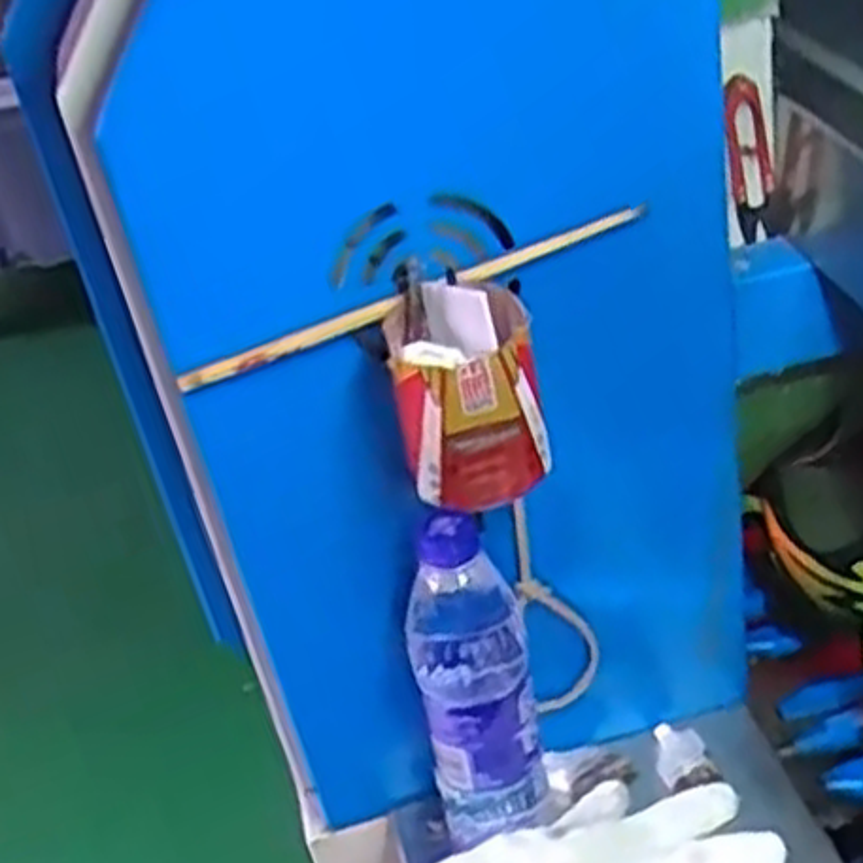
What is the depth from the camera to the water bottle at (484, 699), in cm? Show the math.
Opposite edges: (437, 512), (509, 831)
Physical size parallel to the image plane ≈ 17.9 cm
Size in the image = √((509 − 437)² + (831 − 512)²) = 327 px
Focal length ≈ 1280 px
Distance = focal length × physical size / size in the image = 1280 × 17.9 / 327 = 70.1 cm
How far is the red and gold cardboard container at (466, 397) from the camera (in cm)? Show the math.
Opposite edges: (444, 279), (483, 511)
Physical size parallel to the image plane ≈ 11.0 cm
Size in the image = √((483 − 444)² + (511 − 279)²) = 235 px
Distance = focal length × physical size / size in the image = 1280 × 11.0 / 235 = 59.9 cm
